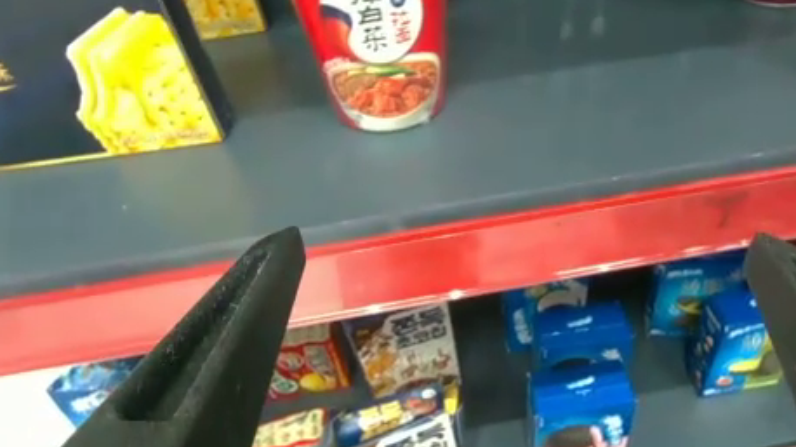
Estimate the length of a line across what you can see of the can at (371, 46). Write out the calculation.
Physical span ≈ 7.0 cm
Endpoints: (311, 46), (444, 46)
Apparent span = 444 − 311 = 133 px
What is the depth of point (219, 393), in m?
0.083
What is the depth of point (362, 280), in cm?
28.3
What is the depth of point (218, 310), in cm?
9.5
